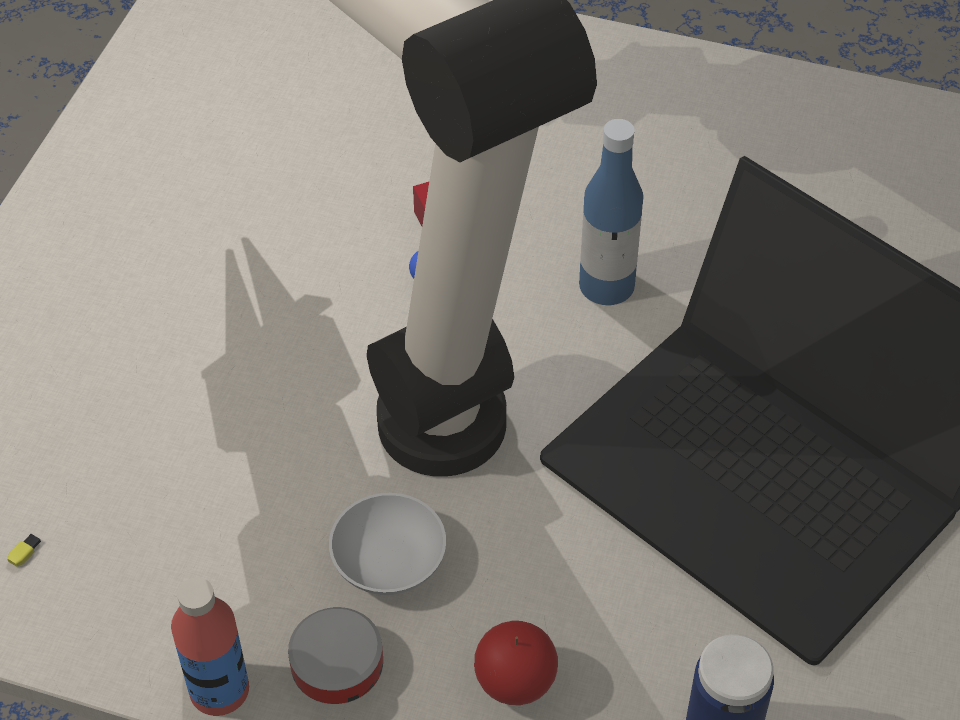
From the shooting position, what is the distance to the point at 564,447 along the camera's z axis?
1.788 metres

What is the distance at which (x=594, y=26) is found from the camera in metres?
2.191

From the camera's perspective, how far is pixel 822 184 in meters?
2.025

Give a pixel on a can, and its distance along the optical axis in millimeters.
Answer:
(335, 655), 1618 millimeters

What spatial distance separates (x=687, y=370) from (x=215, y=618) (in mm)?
582

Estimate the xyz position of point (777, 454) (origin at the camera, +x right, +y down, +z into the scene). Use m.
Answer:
(0.294, 0.094, 1.780)

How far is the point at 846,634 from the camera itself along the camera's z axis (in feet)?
5.465

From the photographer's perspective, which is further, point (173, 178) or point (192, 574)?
point (173, 178)

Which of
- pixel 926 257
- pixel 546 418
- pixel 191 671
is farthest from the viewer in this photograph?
pixel 926 257

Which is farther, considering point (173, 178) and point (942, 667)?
point (173, 178)

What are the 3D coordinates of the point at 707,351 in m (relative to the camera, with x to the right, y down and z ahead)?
(0.236, -0.009, 1.862)

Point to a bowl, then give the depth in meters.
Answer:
[387,543], 1.728 meters

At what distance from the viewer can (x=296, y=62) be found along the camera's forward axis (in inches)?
84.79

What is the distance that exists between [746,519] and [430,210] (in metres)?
0.484

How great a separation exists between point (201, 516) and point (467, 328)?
35.2 cm

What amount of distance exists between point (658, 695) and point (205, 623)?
418 mm

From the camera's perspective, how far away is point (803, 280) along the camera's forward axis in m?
1.760

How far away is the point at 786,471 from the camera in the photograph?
5.802ft

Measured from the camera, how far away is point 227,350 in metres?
1.881
